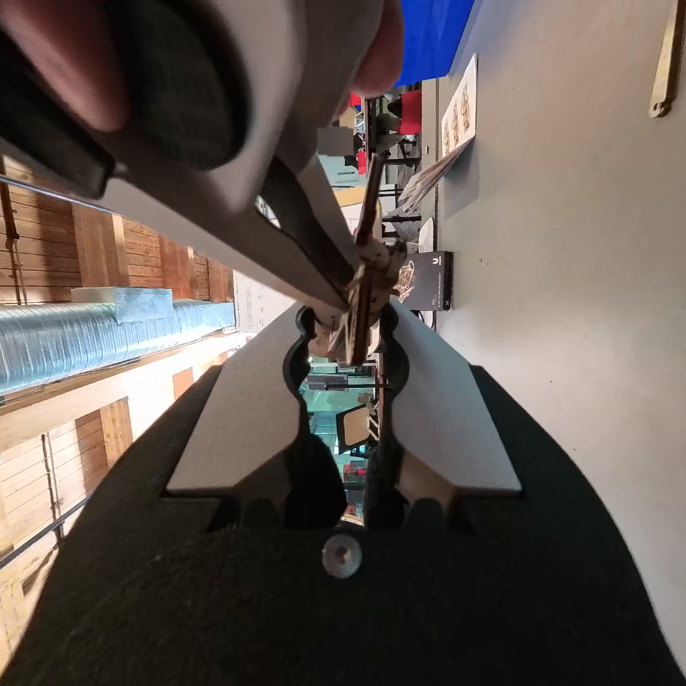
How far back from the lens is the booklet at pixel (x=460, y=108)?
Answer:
About 43.1 cm
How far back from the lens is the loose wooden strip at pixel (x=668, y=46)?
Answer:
About 13.3 cm
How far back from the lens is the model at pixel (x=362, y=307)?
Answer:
About 10.4 cm
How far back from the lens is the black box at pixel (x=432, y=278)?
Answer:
About 50.7 cm
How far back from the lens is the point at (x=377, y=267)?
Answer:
About 10.5 cm
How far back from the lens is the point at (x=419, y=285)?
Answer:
About 52.5 cm
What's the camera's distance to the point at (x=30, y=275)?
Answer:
About 263.2 cm
